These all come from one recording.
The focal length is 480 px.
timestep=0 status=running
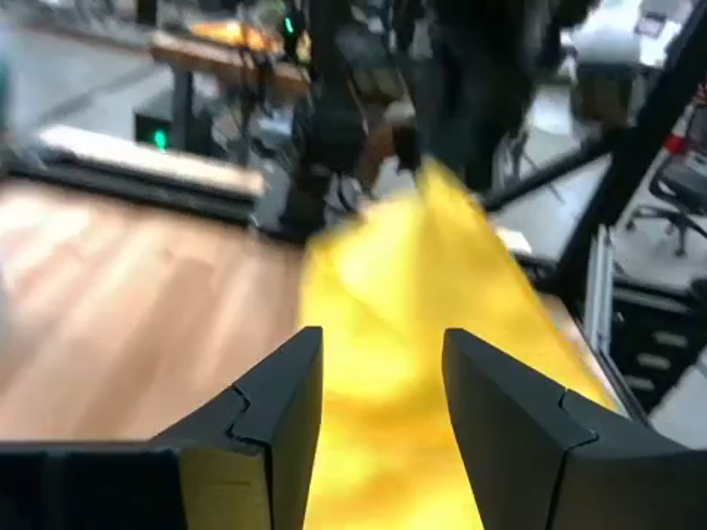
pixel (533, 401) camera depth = 0.070 m
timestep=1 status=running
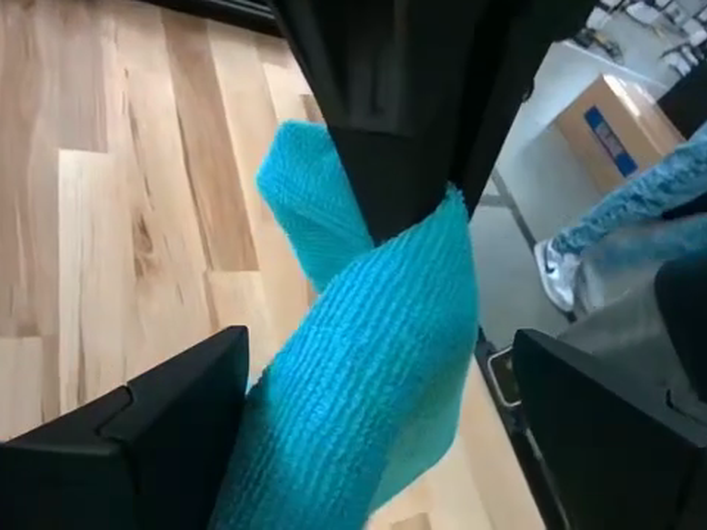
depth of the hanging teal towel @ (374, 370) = 0.083 m
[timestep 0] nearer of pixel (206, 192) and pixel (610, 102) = pixel (610, 102)
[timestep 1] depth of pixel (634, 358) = 0.798 m
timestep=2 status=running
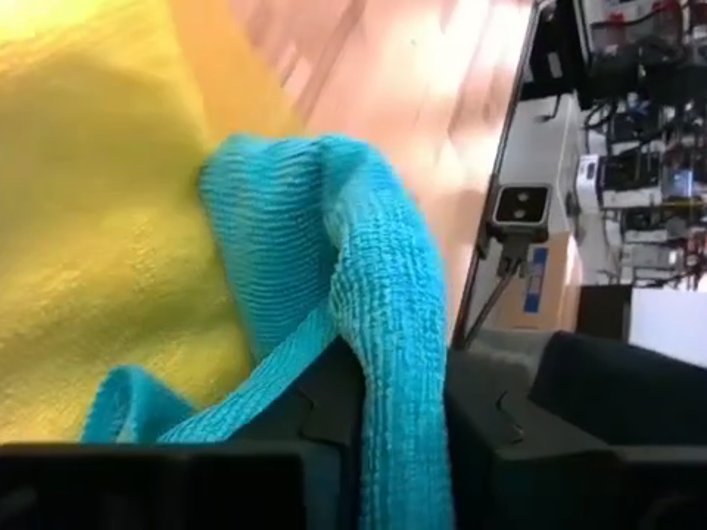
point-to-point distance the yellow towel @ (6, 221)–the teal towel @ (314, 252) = 0.080 m
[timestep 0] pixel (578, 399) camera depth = 0.071 m
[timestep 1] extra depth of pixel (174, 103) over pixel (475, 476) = 0.056 m
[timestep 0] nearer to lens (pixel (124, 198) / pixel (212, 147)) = pixel (124, 198)
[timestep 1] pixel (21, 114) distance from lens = 0.335 m
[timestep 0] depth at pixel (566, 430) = 0.062 m
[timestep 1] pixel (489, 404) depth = 0.401 m
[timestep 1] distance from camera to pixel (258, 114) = 0.456 m
